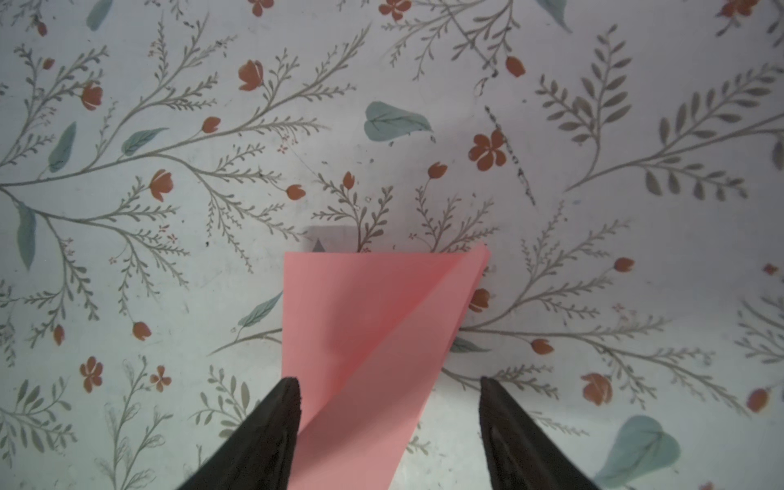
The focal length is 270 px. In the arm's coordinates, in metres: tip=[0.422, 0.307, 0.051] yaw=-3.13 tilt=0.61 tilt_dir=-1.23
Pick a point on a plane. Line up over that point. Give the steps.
Plane: at (373, 331)
Spot straight below the gripper: (398, 372)
Error right in the image: about -0.012 m
Error up in the image: about 0.015 m
Image right, in the arm's axes = (cos(yaw), sin(yaw)) = (cos(-3.13), sin(-3.13)) = (-1.000, -0.012)
Image up, in the arm's axes = (-sin(yaw), cos(yaw)) = (0.012, -1.000)
Move = error right * image right + error up * image up = -0.012 * (-1.000, -0.012) + 0.015 * (0.012, -1.000) = (0.012, -0.015) m
Target = tip + move = (0.422, 0.307) + (0.012, -0.015) = (0.434, 0.292) m
Distance to move = sqrt(0.012^2 + (-0.015)^2) = 0.019 m
Lined up to begin with (within 0.02 m)? 0.019 < 0.02, so yes
